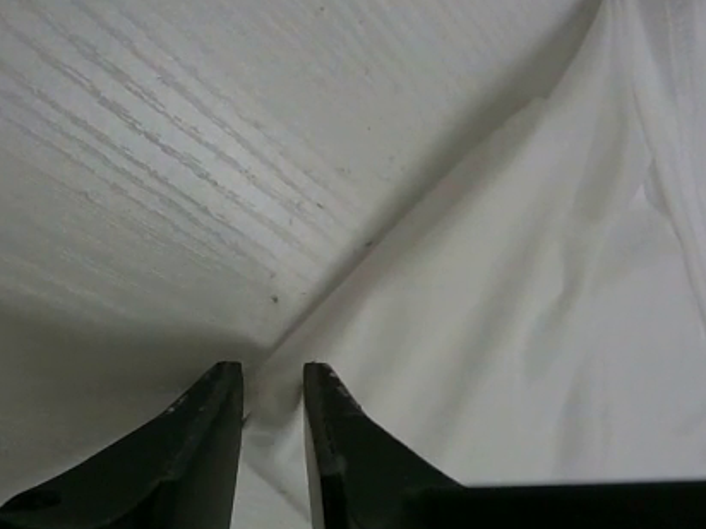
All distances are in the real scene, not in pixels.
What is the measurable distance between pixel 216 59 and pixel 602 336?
0.572ft

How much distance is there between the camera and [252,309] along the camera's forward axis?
5.89 inches

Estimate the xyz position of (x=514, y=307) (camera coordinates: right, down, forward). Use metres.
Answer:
(0.049, 0.013, 0.208)

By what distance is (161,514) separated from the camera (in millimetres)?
77

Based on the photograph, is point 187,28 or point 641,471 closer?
point 187,28

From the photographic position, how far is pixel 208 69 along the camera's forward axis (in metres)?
0.131

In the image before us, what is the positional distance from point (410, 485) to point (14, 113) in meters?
0.089

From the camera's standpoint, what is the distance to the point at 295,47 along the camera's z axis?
14.2 centimetres

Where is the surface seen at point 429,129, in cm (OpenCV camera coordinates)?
(1.8, -3.3, 17.0)

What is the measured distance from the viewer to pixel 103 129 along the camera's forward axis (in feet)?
0.396

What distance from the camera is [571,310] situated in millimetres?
229

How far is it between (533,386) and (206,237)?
0.439 feet

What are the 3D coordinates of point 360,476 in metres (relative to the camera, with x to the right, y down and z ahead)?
(0.001, 0.026, 0.081)

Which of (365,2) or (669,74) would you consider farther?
(669,74)

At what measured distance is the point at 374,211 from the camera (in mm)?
165

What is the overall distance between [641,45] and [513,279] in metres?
0.083

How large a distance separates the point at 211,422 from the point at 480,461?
0.131m

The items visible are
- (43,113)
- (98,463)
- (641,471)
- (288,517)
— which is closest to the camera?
(98,463)

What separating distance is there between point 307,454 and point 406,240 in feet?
0.205

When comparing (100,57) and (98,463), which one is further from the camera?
(100,57)

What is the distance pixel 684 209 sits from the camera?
0.258 m

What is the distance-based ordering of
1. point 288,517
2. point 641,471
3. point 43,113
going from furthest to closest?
1. point 641,471
2. point 288,517
3. point 43,113

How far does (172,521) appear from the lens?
0.268 feet
